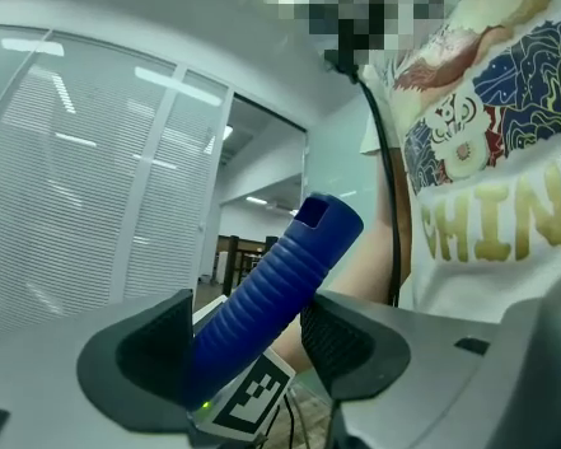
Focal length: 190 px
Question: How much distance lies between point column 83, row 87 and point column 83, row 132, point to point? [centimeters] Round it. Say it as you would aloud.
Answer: thirty-eight centimetres

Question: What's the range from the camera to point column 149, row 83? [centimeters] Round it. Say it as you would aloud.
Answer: ninety-seven centimetres

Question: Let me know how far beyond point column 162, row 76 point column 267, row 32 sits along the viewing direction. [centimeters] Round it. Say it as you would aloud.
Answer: sixty-eight centimetres

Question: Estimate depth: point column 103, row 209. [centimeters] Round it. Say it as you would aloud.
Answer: eighty-five centimetres

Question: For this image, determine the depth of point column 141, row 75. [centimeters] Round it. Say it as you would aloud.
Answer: ninety-two centimetres

